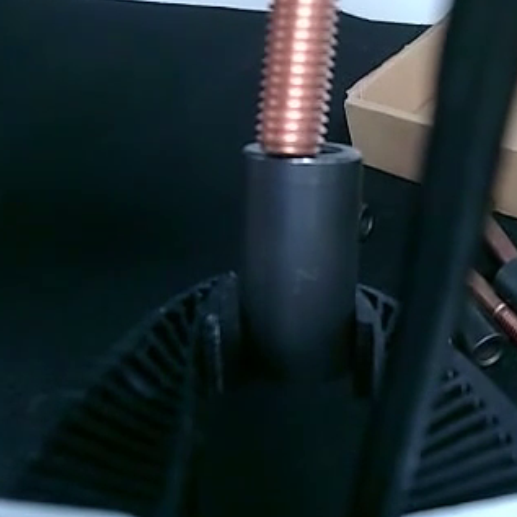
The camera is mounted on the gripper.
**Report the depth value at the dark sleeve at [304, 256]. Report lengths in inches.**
Its depth is about 4.6 inches.

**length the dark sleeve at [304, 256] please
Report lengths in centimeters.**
About 3.5 centimeters, I think.

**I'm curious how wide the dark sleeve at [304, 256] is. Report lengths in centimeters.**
It's about 1.9 centimeters across.

